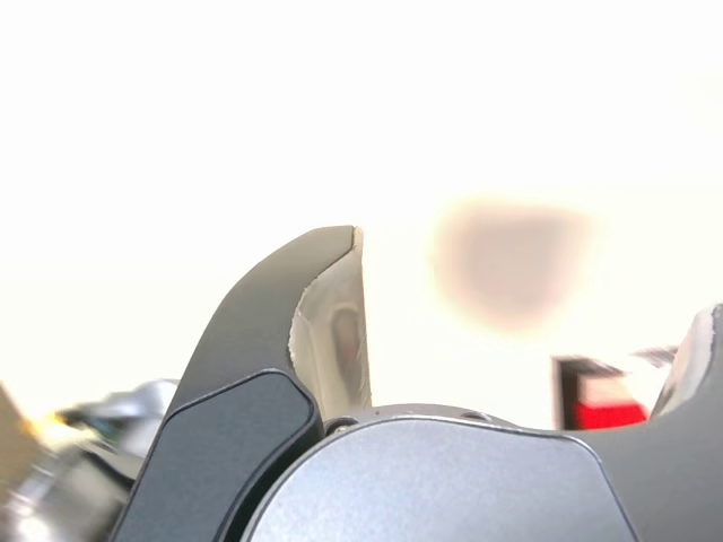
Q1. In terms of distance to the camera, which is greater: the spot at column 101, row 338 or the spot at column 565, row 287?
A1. Given the spot at column 101, row 338 and the spot at column 565, row 287, the farther one from the lens is the spot at column 101, row 338.

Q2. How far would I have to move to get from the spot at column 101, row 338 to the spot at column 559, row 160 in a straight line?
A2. Between the spot at column 101, row 338 and the spot at column 559, row 160, the distance is 356 mm.

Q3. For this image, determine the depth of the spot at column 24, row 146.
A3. From the lens, the spot at column 24, row 146 is about 288 mm away.

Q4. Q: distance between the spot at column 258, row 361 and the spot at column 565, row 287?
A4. The 3D distance between the spot at column 258, row 361 and the spot at column 565, row 287 comes to 246 mm.

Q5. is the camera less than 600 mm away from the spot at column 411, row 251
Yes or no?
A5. Yes.

